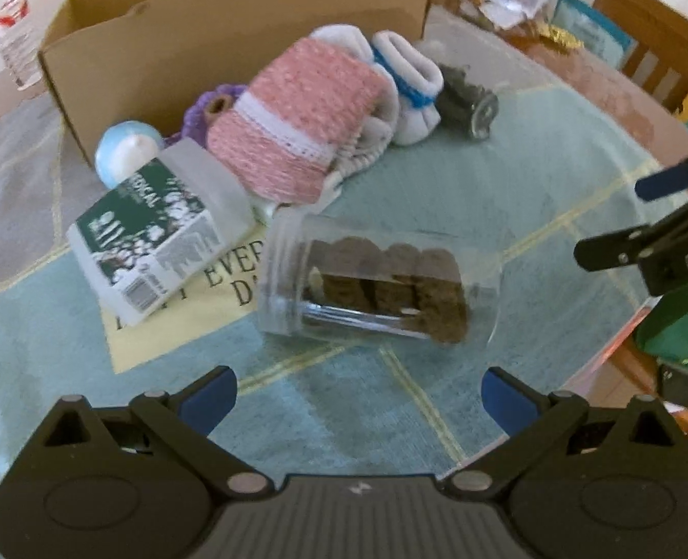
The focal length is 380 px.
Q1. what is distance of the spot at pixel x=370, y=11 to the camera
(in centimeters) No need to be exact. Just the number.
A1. 23

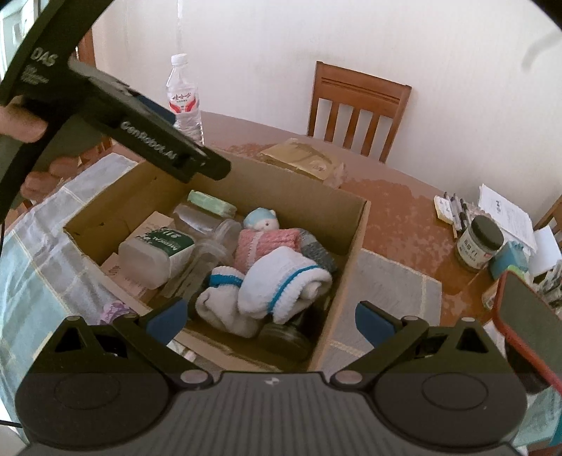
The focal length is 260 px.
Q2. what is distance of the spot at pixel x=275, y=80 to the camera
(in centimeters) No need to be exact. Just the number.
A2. 102

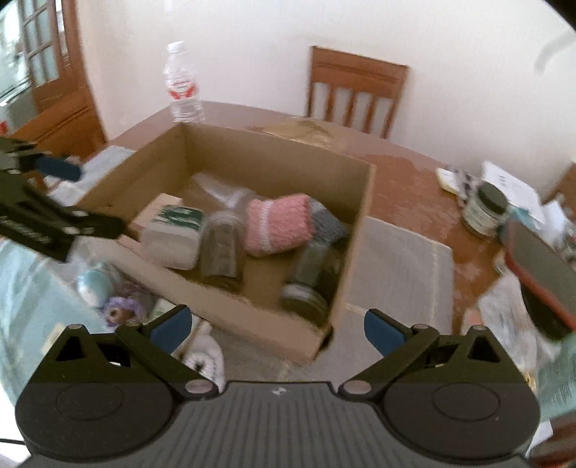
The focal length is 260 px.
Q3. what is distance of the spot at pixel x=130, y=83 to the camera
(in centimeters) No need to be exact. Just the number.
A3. 131

